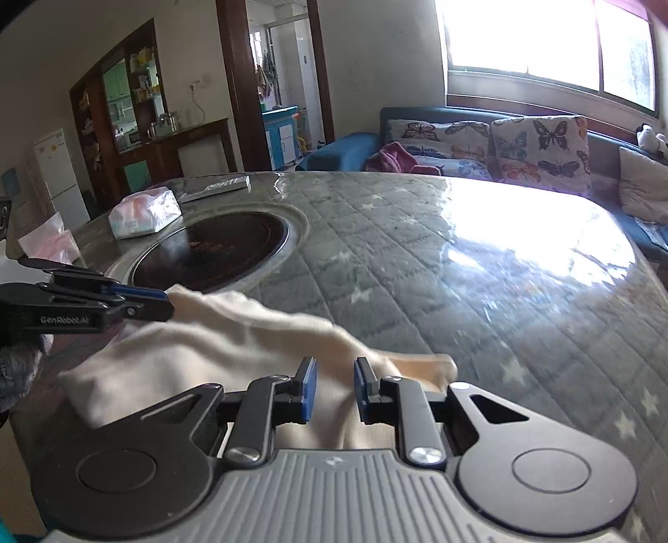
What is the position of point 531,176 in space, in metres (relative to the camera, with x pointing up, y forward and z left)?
(0.619, 1.363, -1.075)

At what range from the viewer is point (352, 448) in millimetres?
129

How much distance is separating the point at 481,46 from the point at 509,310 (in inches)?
105.91

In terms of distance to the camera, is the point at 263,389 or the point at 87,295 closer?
the point at 263,389

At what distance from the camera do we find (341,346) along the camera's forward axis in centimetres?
19.3

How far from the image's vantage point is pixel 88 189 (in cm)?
327.6

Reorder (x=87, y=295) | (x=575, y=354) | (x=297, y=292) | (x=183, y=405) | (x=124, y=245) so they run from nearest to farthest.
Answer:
(x=183, y=405) < (x=87, y=295) < (x=575, y=354) < (x=297, y=292) < (x=124, y=245)

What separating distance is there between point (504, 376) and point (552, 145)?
1750 millimetres

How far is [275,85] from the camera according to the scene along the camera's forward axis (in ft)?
11.028

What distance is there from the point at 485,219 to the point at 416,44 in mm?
1805

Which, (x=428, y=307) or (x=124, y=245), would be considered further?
(x=124, y=245)

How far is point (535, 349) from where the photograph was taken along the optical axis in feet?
0.649

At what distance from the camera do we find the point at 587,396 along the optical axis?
0.504ft

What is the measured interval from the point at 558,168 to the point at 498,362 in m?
1.718

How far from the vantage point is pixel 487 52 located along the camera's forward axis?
1.726 meters

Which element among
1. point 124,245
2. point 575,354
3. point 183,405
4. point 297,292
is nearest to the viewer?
point 183,405

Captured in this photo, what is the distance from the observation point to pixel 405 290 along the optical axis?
0.903 ft

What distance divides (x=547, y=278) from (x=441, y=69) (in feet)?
6.171

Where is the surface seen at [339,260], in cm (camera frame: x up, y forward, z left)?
(3.2, 33.0, -0.5)

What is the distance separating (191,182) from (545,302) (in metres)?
0.834

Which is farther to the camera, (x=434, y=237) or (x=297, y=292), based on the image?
(x=434, y=237)

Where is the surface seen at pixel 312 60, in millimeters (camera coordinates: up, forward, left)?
(3284, 3551, 317)

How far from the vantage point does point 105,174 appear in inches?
120.84
